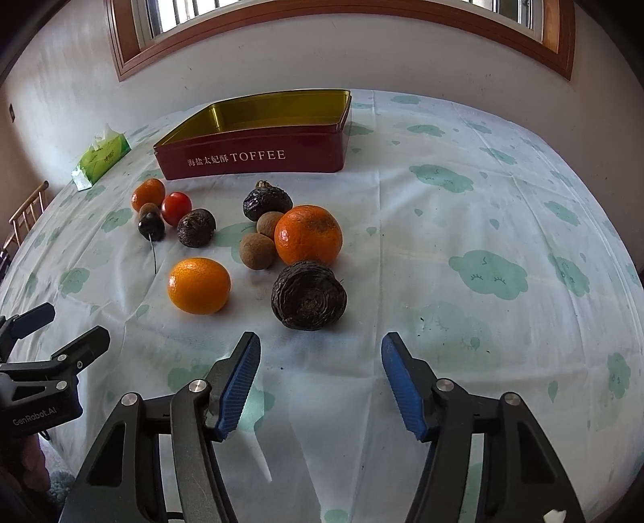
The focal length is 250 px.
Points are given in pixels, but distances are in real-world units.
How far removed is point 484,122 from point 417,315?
48.9cm

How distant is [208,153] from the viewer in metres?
0.226

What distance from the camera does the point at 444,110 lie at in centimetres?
37.7

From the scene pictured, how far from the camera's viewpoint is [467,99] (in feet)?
1.534

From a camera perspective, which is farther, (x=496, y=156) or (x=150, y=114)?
(x=150, y=114)

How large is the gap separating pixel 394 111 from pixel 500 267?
34.4 cm

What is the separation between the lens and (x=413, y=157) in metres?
0.248

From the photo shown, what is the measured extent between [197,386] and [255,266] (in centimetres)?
9.6

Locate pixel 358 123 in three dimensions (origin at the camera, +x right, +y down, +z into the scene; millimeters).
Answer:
(57, -223, 317)

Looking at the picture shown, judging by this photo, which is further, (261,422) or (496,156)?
(496,156)

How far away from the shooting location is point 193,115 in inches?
11.36

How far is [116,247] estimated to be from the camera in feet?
0.643

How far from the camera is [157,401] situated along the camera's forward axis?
2.51 inches

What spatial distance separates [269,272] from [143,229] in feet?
0.432

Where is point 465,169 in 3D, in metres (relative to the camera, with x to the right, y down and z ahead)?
(0.169, -0.120, 0.235)

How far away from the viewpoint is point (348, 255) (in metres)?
0.169

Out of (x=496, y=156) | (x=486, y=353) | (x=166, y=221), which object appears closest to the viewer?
(x=486, y=353)

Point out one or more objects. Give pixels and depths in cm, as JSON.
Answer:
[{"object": "table", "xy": [463, 282], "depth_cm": 15.0}]
